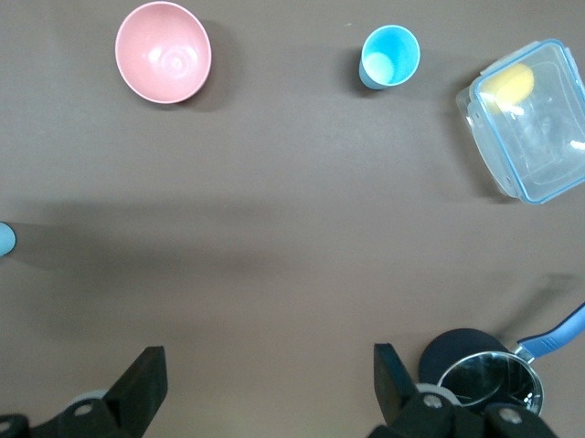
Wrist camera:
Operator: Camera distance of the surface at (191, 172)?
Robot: approx. 0.571 m
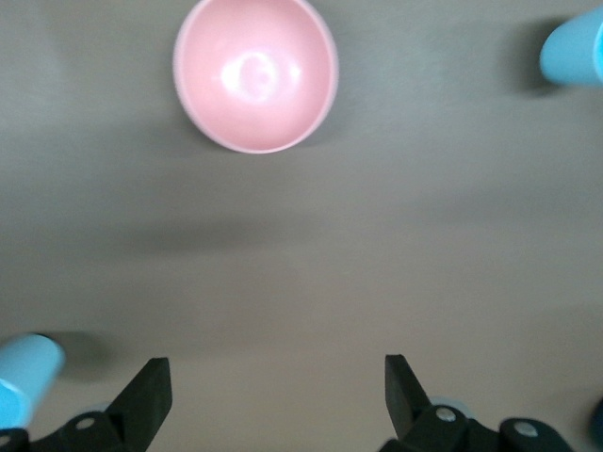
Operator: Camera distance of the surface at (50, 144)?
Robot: approx. 0.365 m
